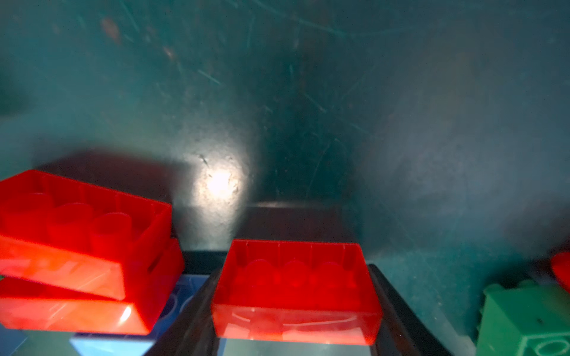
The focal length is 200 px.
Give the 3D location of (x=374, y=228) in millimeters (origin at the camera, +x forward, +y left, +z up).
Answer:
(96, -43, -28)

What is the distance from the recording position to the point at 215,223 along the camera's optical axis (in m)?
0.098

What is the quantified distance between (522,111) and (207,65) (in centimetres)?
11.5

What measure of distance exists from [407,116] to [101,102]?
11.7cm

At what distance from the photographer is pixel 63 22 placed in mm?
67

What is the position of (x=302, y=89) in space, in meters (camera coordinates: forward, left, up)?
(0.073, -0.006, 0.026)

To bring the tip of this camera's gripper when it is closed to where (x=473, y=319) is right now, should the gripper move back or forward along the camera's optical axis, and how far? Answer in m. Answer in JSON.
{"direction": "forward", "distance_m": 0.025}

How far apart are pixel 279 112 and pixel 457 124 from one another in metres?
0.067

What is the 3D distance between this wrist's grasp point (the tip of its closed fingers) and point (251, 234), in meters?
0.025

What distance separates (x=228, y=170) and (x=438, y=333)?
16.0cm

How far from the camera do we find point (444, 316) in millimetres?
120

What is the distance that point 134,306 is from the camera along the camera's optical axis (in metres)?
0.076

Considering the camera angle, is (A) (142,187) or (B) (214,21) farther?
(A) (142,187)

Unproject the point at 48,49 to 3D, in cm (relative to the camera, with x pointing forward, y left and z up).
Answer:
(7.0, 8.3, 3.9)

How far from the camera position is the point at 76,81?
0.243ft

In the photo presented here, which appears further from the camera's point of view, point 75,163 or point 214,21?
point 75,163

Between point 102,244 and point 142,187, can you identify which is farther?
point 142,187

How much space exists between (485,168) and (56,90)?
0.172 meters

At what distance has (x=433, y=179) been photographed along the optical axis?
85mm

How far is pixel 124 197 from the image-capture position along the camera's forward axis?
0.294ft

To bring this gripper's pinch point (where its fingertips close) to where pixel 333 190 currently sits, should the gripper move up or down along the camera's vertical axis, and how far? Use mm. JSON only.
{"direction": "up", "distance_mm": 41}

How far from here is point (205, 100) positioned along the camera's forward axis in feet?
0.247

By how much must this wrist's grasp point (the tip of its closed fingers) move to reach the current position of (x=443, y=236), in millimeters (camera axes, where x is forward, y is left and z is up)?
(2, -78, 19)

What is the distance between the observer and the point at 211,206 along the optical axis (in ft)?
0.308

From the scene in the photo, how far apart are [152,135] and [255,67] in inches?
1.94
